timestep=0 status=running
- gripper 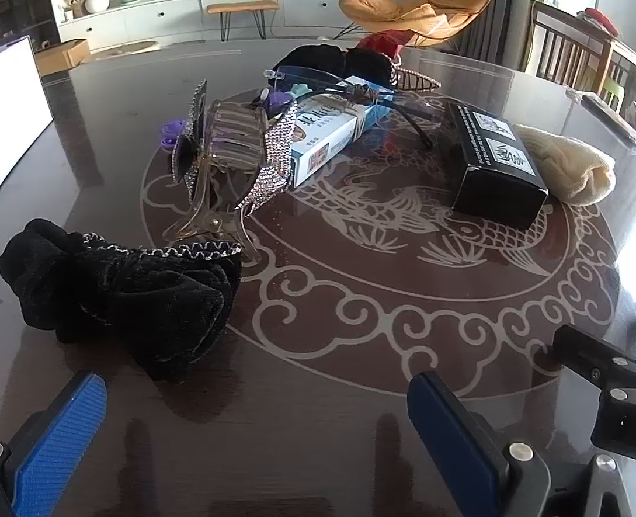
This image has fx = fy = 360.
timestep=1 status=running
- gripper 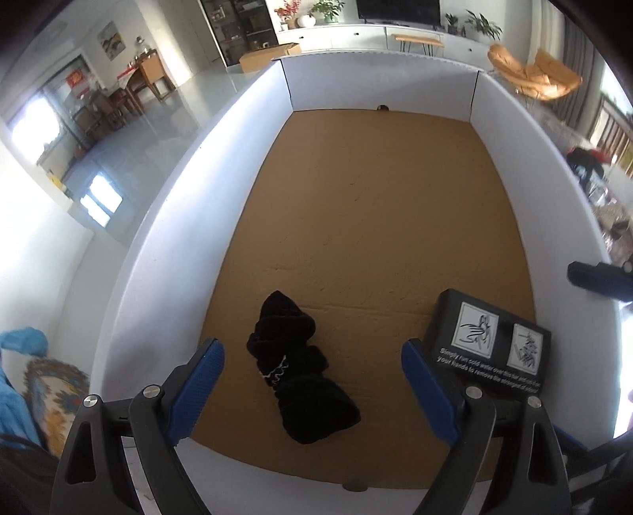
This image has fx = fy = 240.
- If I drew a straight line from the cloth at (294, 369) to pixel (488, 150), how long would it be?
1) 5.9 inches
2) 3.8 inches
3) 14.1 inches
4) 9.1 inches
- 3
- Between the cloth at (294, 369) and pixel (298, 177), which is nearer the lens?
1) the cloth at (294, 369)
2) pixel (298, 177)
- 1
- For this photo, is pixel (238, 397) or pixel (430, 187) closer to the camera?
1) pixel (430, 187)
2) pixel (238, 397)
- 2
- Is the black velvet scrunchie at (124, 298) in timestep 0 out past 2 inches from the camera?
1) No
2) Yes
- 2
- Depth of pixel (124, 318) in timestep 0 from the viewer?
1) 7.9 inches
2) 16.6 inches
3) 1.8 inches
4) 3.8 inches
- 4
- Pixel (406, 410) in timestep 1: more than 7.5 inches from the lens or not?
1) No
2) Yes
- 1
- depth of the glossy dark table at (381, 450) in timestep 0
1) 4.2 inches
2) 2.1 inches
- 1
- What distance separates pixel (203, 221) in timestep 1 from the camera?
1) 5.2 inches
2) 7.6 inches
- 2
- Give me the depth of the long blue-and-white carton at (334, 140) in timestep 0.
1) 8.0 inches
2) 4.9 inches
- 1
